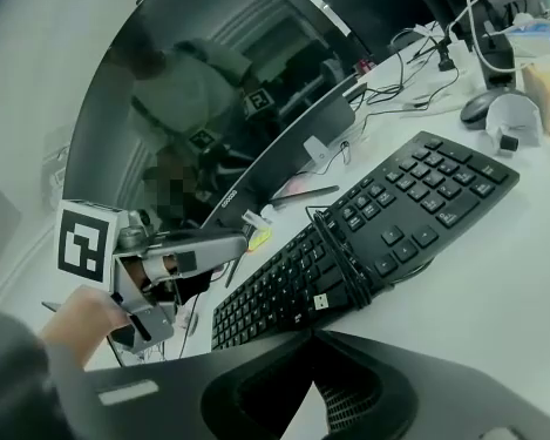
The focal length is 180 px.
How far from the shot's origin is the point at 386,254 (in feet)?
0.40

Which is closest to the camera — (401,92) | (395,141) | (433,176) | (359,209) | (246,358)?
(246,358)

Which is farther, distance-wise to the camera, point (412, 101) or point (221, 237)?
point (412, 101)

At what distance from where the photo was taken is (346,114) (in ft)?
1.15

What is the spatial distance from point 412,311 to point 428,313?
0.01 metres

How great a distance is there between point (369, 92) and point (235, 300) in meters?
0.69

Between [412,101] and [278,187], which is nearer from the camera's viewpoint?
[412,101]

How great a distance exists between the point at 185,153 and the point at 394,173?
12.55 inches

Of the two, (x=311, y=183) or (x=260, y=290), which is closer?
(x=260, y=290)

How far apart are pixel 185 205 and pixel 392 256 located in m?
0.36

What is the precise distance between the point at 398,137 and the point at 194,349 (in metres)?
0.64

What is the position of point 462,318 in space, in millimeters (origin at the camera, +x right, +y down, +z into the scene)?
(118, 62, 63)

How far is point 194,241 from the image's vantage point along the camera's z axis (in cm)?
17.6

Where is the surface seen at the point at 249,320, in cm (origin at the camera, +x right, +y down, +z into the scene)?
(-3.9, 13.3, 21.7)

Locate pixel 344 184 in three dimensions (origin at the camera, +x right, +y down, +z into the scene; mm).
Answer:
(109, -59, 269)

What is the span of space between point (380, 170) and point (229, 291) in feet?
1.23

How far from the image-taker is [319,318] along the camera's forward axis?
13.9 centimetres

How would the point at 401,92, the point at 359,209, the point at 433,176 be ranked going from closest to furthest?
the point at 433,176, the point at 359,209, the point at 401,92

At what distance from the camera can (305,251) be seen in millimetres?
207

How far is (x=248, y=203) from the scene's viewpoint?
16.79 inches

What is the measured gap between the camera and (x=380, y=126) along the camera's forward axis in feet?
0.94

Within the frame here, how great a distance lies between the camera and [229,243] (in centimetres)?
18.7

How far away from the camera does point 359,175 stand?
0.823ft
